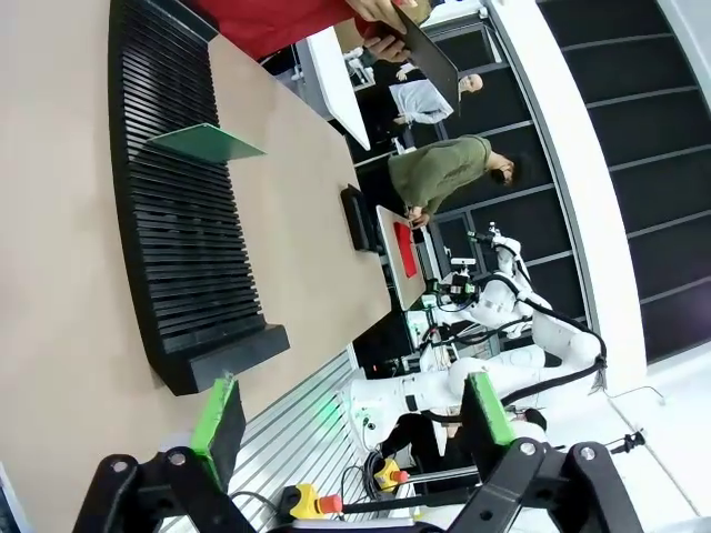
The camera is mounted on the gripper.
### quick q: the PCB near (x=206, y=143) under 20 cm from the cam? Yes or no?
no

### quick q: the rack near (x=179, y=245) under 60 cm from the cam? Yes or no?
yes

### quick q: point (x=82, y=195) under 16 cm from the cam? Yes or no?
no

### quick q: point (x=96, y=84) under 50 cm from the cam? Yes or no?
yes

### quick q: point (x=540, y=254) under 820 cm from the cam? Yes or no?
yes

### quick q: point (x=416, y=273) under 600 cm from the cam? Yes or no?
yes

